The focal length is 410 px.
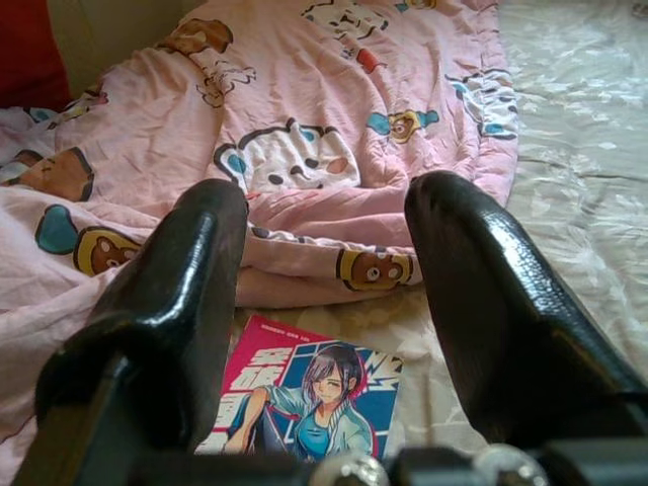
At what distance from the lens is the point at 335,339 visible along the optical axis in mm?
391

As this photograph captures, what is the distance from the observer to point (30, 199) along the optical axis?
391 mm

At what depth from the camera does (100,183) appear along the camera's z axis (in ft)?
1.672

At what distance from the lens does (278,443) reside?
320 mm

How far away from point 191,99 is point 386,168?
34.3 cm

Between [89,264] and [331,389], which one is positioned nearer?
[331,389]

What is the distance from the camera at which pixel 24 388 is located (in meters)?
0.313

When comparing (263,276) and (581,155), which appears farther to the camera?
(581,155)

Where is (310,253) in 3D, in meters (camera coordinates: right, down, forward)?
(-0.013, 0.011, 0.384)

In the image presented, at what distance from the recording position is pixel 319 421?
33.2 centimetres

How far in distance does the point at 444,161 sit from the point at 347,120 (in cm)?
15.3

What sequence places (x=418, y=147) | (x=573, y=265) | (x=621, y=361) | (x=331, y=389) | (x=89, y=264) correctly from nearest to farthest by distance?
(x=621, y=361) < (x=331, y=389) < (x=89, y=264) < (x=573, y=265) < (x=418, y=147)

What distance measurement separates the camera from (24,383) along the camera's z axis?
0.312 metres

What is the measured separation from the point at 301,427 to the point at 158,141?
434 mm

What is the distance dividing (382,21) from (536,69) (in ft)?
1.069

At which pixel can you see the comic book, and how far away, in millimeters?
(305, 406), 340 millimeters

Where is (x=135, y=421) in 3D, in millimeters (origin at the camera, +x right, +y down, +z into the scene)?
(-28, 27, 61)

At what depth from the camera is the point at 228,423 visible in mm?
328
